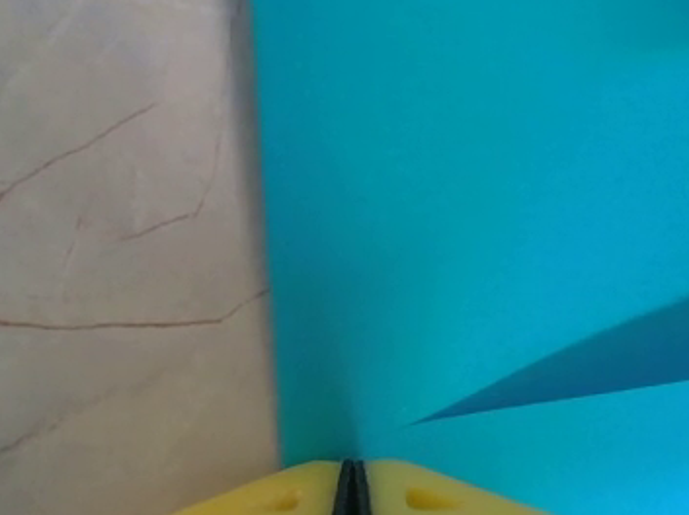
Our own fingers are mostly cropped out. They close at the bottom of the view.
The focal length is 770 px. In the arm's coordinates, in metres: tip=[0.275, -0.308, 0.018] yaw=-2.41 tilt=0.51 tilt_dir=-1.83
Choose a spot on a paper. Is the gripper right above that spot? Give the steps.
Paper: at (570, 90)
Where the gripper would land: (349, 498)
Gap right in the image ≈ 0.029 m
Gap up in the image ≈ 0.049 m
Image right, in the arm's axes = (cos(yaw), sin(yaw)) = (cos(-2.41), sin(-2.41)) = (-0.744, -0.668)
Image up, in the arm's axes = (-sin(yaw), cos(yaw)) = (0.668, -0.744)
Move = gap right × image right + gap up × image up = 0.029 × (-0.744, -0.668) + 0.049 × (0.668, -0.744) = (0.011, -0.056) m
Goal = tip + move = (0.275, -0.308) + (0.011, -0.056) = (0.286, -0.364) m
Distance to move = √(0.011² + (-0.056)²) = 0.057 m
Lined up (within 0.02 m)? 0.057 ≥ 0.02, so no
